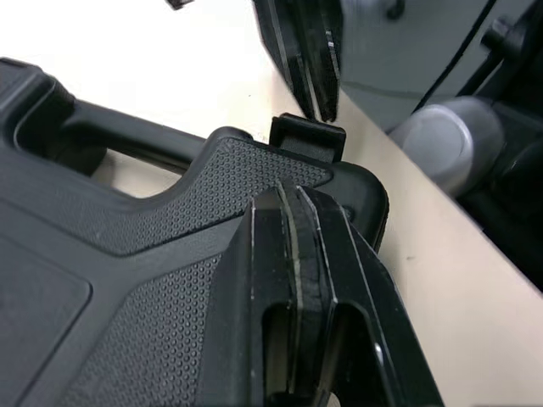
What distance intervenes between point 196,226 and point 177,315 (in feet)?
0.094

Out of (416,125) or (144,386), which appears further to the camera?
(416,125)

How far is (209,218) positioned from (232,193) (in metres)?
0.012

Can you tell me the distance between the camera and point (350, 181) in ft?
0.377

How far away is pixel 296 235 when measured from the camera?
2.65 inches

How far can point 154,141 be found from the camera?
158 millimetres

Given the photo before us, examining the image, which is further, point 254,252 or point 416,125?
point 416,125

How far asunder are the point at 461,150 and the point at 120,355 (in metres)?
0.292

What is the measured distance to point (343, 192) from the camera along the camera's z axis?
0.111 metres

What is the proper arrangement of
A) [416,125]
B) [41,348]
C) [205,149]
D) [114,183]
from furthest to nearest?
[416,125]
[114,183]
[205,149]
[41,348]

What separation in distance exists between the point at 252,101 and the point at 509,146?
9.61 inches

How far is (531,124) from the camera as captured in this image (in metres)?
0.294

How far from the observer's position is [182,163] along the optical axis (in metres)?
0.154

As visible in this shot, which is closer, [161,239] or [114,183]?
[161,239]

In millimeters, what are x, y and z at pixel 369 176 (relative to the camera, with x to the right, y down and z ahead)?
(35, -9, 118)

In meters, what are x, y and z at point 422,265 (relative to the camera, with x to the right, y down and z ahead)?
(0.068, 0.028, 0.146)

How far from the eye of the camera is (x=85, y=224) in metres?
0.115

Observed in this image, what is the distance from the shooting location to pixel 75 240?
111 mm

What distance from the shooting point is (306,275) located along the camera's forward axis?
0.061m

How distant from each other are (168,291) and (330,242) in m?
0.052

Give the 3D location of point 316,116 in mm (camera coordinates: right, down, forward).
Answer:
(21, -38, 148)

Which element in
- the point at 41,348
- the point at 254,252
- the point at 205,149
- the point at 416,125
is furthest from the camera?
the point at 416,125

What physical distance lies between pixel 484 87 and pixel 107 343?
384 mm
